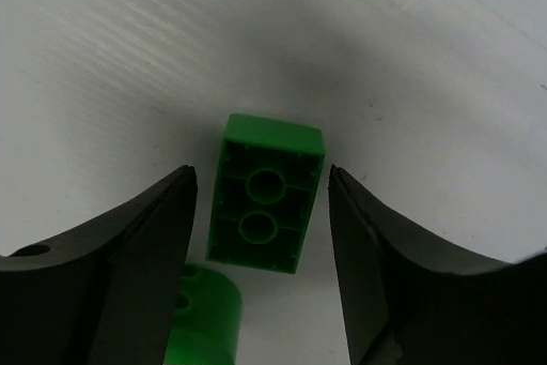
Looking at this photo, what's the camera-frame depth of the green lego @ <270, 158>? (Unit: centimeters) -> Approximately 13 cm.
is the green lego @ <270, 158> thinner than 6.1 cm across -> Yes
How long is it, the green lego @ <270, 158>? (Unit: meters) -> Around 0.05 m long.
